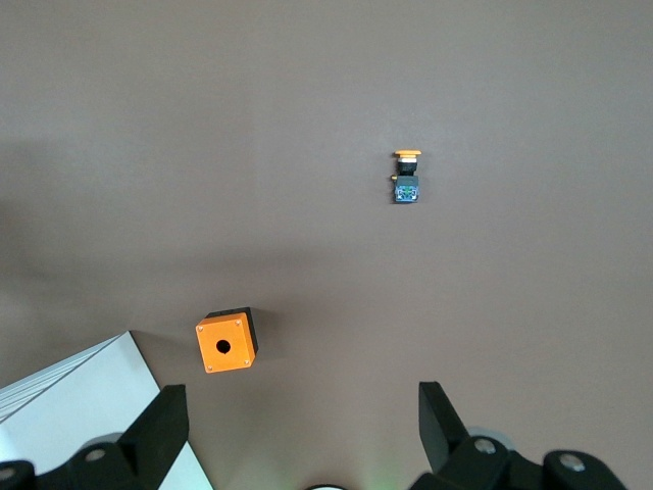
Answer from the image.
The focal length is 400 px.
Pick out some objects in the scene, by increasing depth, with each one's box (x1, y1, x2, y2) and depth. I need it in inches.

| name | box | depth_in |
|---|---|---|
| blue electronic component | [392, 150, 421, 203] | 23.2 |
| orange box | [196, 307, 258, 374] | 23.4 |

